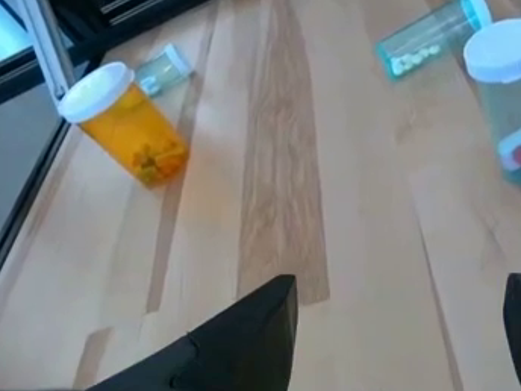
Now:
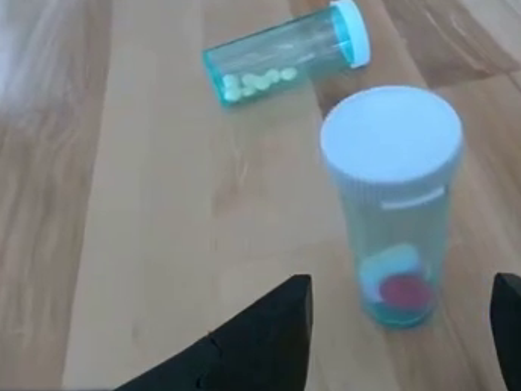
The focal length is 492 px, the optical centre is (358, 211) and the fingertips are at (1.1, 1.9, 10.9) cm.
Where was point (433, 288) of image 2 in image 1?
out of view
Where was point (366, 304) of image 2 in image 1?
[505, 173]
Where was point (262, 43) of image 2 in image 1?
[413, 31]
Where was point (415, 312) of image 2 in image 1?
out of view
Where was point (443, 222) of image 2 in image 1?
out of view
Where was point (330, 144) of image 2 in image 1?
[470, 61]
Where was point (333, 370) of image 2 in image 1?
[488, 213]
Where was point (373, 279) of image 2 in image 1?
[507, 153]
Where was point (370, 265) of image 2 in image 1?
[504, 145]
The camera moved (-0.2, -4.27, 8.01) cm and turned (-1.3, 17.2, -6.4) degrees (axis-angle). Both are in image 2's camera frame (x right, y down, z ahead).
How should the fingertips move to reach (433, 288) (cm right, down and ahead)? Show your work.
Same point in image 1: out of view, so can't triangulate
Estimated depth: about 12.5 cm
Right of the camera = (x - centre x) * depth / focal length = (433 - 358) * 12.5 / 492 = 1.9 cm
Down from the camera = (y - centre y) * depth / focal length = (288 - 211) * 12.5 / 492 = 2.0 cm
From the fingertips = (right, down, depth) - fingertips = (1.9, 2.0, 12.5) - (1.1, 1.9, 10.9) = (0.8, 0.1, 1.6) cm
If I closed now, would that point be between the fingertips? maybe
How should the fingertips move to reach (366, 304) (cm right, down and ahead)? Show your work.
Same point in image 1: (505, 173)
Lens distortion: small
With the camera's turn undone = (505, 173) rotated by (1.3, -17.2, 6.4) degrees = (357, 171)
Disparity in y = 171 - 304 = -133 px
Pixels from centre = 171 - 211 = -40 px
Depth = (focal length * move down - pixels from centre * move ahead) / disparity = (492 * (-4.27) - (-40) * 8.01) / (-133) = (-2100.84 - (-320.4)) / (-133) = -1780.44 / (-133) = 13.4 cm
Right of the camera = (x - centre x) * depth / focal length = (366 - 358) * 13.4 / 492 = 0.2 cm
Down from the camera = (y - centre y) * depth / focal length = (304 - 211) * 13.4 / 492 = 2.5 cm
From the fingertips = (right, down, depth) - fingertips = (0.2, 2.5, 13.4) - (1.1, 1.9, 10.9) = (-0.9, 0.6, 2.5) cm
If I closed now, would that point be between the fingertips? no
